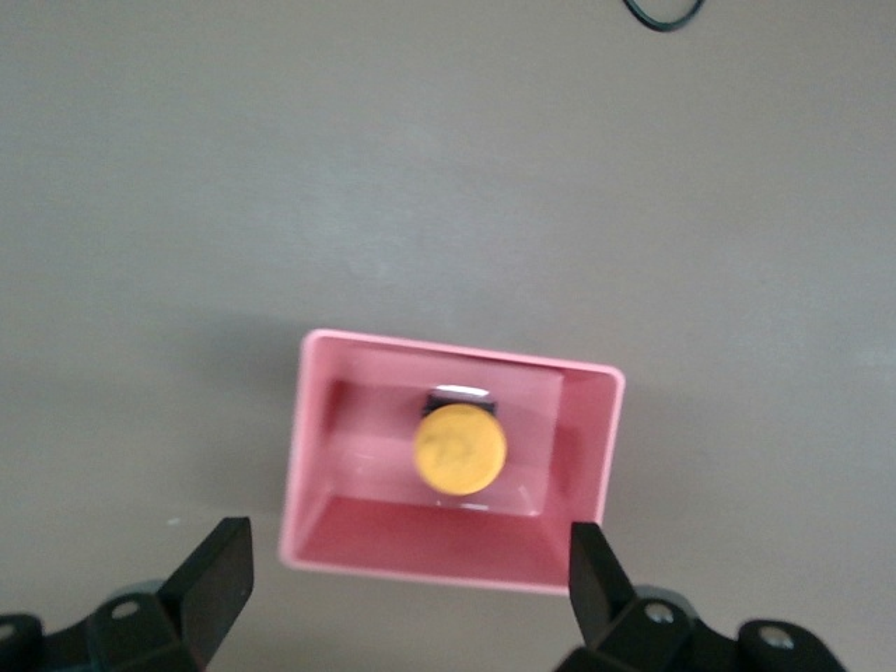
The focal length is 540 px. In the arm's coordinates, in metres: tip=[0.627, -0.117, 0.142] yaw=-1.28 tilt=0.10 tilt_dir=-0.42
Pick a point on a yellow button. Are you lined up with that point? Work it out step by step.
Yellow button: at (459, 447)
Spot straight below the gripper: (414, 472)
Error right in the picture ≈ 0.019 m
Error up in the picture ≈ 0.011 m
Picture right, in the arm's axes = (cos(yaw), sin(yaw)) = (cos(-1.28), sin(-1.28)) = (0.287, -0.958)
Picture up, in the arm's axes = (-sin(yaw), cos(yaw)) = (0.958, 0.287)
Move = error right · picture right + error up · picture up = 0.019 · (0.287, -0.958) + 0.011 · (0.958, 0.287) = (0.016, -0.015) m
New position = tip + move = (0.627, -0.117) + (0.016, -0.015) = (0.643, -0.132) m
Distance to move = √(0.016² + (-0.015)²) = 0.022 m
Lined up (within 0.02 m)? 0.022 ≥ 0.02, so no
